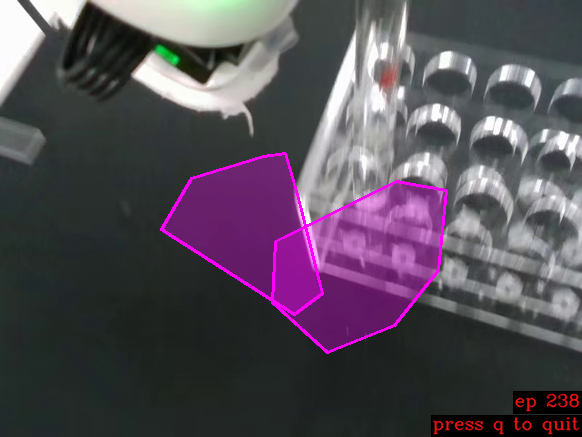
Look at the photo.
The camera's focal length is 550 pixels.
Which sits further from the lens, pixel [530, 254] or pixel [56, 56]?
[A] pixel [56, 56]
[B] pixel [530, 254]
[A] pixel [56, 56]
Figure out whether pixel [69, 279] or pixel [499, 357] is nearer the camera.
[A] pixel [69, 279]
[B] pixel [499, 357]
[B] pixel [499, 357]
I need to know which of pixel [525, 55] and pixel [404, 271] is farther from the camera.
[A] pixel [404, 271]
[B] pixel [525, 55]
[B] pixel [525, 55]
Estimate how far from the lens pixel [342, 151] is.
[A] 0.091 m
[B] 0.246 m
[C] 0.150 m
[B] 0.246 m
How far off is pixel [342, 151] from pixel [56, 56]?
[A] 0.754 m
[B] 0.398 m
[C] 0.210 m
[C] 0.210 m
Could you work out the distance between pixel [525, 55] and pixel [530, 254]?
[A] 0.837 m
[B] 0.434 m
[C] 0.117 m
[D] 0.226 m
[C] 0.117 m
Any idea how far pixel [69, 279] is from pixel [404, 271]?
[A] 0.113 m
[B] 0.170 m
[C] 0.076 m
[B] 0.170 m
